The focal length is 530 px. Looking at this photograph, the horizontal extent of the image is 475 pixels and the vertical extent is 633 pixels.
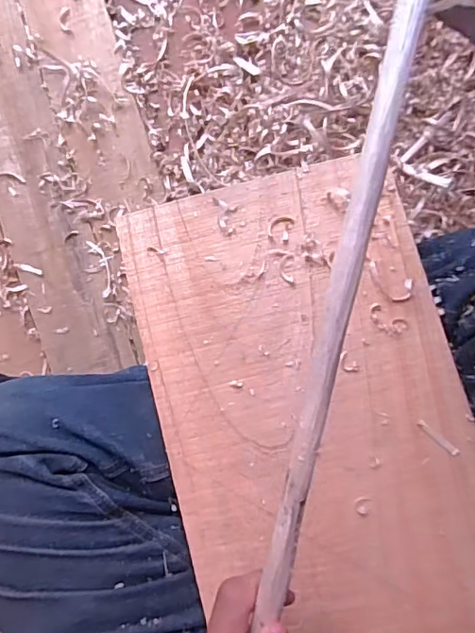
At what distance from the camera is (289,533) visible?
25.1 centimetres

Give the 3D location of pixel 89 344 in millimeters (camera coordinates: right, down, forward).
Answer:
(-157, 29, 551)

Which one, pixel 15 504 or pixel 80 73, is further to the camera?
pixel 80 73

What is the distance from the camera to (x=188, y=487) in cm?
35.5

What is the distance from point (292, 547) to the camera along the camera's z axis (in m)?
0.253

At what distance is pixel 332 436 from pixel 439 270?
143mm

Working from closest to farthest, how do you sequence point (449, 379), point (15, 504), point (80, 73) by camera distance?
1. point (15, 504)
2. point (449, 379)
3. point (80, 73)

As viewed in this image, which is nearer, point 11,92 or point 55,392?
point 55,392

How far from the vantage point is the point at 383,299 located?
1.209ft

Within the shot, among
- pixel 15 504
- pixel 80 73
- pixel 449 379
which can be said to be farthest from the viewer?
pixel 80 73

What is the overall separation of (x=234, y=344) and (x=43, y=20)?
0.410 meters

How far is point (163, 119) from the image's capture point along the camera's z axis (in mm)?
541

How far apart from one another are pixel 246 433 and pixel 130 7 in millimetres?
446

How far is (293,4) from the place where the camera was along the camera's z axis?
1.736 ft

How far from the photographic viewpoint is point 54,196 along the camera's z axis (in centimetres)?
54.2

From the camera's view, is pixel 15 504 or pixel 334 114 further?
pixel 334 114

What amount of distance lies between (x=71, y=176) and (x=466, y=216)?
15.99 inches

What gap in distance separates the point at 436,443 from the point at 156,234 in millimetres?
240

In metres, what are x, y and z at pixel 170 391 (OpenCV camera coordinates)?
(-0.047, 0.052, 0.366)

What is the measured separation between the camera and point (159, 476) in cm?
35.9

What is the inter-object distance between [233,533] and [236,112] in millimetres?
396

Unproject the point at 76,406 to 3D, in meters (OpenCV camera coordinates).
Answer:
(-0.112, 0.062, 0.360)

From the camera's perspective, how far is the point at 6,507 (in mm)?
322
